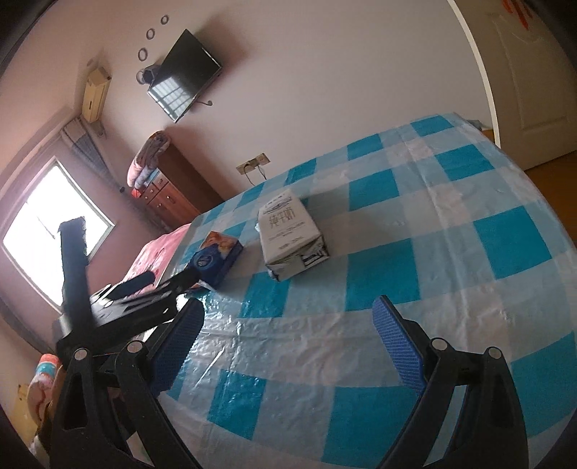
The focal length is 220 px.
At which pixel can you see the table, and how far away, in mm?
(450, 288), 115 mm

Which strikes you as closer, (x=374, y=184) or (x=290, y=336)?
(x=290, y=336)

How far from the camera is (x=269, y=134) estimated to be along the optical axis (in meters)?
1.43

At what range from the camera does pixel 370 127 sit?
1.15m

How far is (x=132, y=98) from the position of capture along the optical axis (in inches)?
55.62

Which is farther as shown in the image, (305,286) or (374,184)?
(374,184)

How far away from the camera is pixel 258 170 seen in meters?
1.73

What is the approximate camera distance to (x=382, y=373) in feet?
0.35

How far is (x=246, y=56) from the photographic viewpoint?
3.237 feet

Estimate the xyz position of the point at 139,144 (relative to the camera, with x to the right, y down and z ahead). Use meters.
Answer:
(-1.699, -1.066, 1.904)

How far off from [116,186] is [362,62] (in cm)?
284.2

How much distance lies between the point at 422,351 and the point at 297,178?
31.6 centimetres

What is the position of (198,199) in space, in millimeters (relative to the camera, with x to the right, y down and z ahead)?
(-882, -382, 1992)

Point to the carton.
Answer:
(292, 235)

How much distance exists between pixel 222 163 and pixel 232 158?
0.13 metres

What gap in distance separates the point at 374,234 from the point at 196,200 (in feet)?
6.78

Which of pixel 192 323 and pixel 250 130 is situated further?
pixel 250 130

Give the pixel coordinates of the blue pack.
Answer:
[216,258]

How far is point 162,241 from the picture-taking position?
3.751 feet

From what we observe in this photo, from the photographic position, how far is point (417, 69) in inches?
30.05
